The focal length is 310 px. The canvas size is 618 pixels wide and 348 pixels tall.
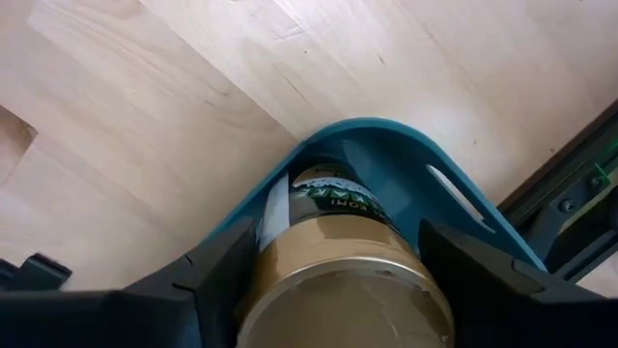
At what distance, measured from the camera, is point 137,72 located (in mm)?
173

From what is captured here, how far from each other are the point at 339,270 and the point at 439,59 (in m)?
0.159

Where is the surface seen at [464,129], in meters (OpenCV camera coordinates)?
(0.097, -0.029, 0.196)

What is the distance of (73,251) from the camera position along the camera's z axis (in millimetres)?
205

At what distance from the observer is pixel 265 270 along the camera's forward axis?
79mm

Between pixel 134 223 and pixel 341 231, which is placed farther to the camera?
pixel 134 223

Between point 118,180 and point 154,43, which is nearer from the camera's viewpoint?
point 154,43

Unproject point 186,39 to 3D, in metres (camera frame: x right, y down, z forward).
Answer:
(-0.068, -0.075, 0.170)

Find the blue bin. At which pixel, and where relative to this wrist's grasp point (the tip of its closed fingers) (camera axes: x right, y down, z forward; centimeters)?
[386, 159], offset (3.6, -2.8, 8.6)

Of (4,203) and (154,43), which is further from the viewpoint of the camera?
(4,203)

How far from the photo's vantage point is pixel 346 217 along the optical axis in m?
0.088

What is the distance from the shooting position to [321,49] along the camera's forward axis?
17.6 cm

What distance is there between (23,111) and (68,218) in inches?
2.67

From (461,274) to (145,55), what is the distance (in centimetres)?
18.3

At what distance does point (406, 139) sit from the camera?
18.8 centimetres

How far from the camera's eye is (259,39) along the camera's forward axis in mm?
173

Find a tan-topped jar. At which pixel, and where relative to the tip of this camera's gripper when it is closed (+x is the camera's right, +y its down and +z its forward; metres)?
(343, 281), offset (-0.003, 0.006, -0.037)

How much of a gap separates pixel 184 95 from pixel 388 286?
157 millimetres

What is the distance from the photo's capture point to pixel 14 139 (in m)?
0.180
